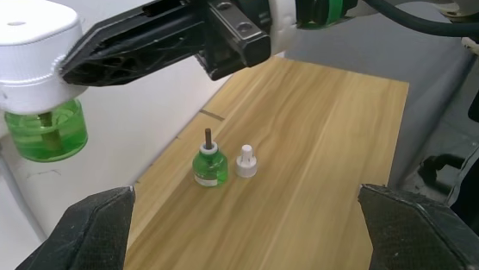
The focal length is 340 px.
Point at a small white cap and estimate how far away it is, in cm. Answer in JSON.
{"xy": [244, 161], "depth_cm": 43.0}
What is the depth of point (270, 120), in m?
0.525
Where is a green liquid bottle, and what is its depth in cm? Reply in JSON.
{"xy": [48, 133], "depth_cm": 18.6}
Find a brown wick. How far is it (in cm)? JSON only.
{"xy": [208, 137], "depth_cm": 40.2}
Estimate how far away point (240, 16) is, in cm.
15.3
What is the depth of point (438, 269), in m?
0.068
